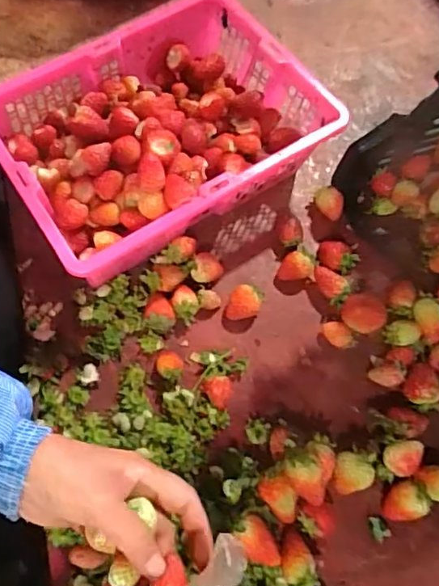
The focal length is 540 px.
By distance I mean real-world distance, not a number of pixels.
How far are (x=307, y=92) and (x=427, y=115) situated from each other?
0.338ft

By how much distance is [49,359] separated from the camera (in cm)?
44.8

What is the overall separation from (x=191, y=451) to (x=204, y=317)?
0.115 metres

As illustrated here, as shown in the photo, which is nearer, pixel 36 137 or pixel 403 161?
pixel 36 137

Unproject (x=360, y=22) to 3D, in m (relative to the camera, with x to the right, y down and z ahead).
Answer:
(0.166, -0.330, 0.669)

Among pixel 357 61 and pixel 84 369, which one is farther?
pixel 357 61

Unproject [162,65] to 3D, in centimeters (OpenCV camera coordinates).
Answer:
(-5.9, -23.6, 53.9)

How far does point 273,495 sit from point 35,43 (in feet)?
1.738

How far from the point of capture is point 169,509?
0.357 m

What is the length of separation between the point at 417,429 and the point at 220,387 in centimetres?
15.1

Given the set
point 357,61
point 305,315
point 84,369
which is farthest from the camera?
point 357,61

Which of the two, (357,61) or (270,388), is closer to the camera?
(270,388)

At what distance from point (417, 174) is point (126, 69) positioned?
0.300 m

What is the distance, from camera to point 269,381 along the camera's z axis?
0.480m

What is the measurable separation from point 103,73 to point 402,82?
0.344 m

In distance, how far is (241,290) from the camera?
48.5 centimetres

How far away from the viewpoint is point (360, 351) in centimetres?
50.2

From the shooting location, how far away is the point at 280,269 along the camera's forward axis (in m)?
0.513

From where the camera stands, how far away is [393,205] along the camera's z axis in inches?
21.03

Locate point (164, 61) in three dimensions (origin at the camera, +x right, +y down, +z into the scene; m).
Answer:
(-0.057, -0.239, 0.536)

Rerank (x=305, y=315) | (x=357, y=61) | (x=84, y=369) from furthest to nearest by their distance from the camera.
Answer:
(x=357, y=61)
(x=305, y=315)
(x=84, y=369)

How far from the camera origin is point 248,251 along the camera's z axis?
0.523 meters

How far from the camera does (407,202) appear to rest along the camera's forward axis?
531 mm
